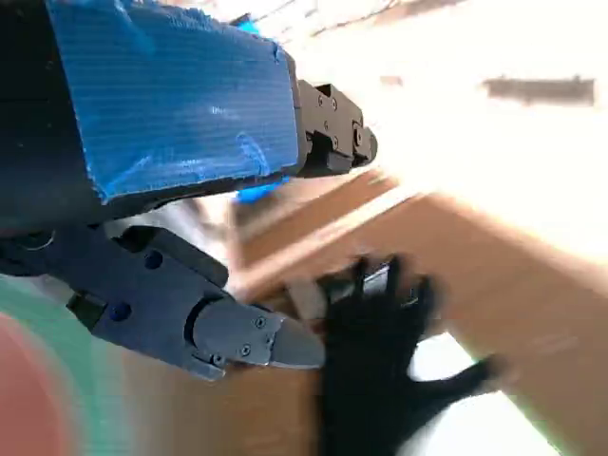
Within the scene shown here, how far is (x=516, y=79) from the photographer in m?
2.550

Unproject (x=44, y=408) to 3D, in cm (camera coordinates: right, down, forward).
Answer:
(-18.5, 12.7, 26.4)

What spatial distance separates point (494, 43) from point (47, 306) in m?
3.011

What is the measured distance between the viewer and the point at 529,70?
7.950ft

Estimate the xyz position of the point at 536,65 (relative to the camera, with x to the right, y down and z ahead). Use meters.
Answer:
(1.495, -1.059, 2.361)

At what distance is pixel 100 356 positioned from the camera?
1.601 ft

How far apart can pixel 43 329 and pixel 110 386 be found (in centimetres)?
11.6

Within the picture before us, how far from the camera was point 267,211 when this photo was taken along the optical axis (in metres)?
3.986

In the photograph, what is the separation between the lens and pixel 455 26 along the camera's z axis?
2.763m

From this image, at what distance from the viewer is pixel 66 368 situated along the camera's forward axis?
1.371 ft

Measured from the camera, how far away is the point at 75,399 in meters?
0.407

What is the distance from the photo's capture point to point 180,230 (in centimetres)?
96.8

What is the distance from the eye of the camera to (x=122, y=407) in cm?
47.6

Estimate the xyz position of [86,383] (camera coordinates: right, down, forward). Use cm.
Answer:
(-25.5, 18.1, 43.5)
